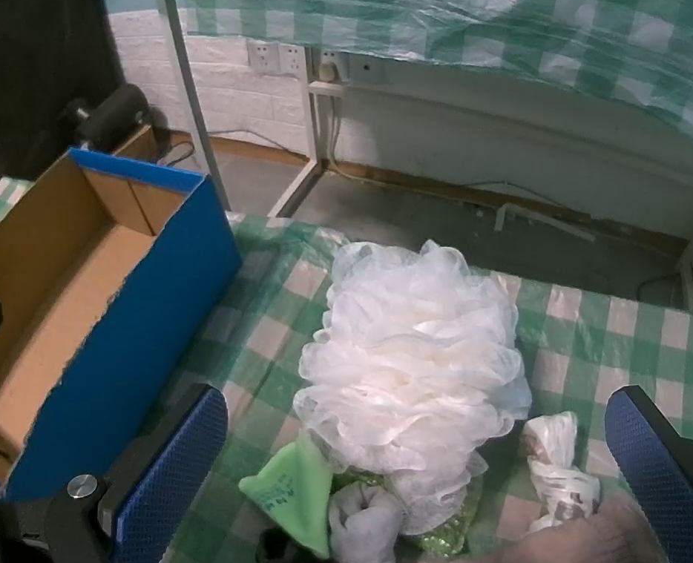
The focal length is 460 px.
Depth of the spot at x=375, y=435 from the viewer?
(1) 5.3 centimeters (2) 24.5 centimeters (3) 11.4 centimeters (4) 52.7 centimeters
2
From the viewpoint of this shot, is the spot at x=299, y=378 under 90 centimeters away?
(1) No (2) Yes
2
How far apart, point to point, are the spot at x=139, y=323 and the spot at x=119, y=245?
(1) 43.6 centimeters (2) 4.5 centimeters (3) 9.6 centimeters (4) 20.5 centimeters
4
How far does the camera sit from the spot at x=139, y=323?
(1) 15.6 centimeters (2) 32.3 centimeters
2
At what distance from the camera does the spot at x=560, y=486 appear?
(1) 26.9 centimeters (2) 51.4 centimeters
1
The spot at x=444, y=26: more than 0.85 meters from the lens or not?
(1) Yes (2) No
2
